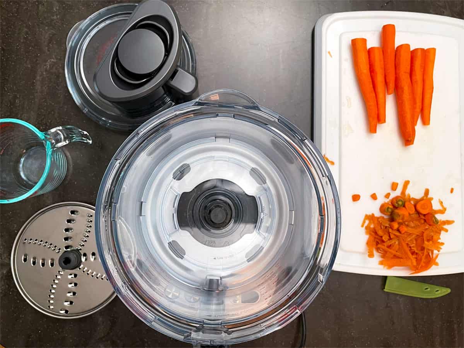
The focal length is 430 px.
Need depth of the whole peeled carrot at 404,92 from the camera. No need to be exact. 64 centimeters
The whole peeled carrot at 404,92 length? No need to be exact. 15 centimeters
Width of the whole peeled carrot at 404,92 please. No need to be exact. 2 centimeters
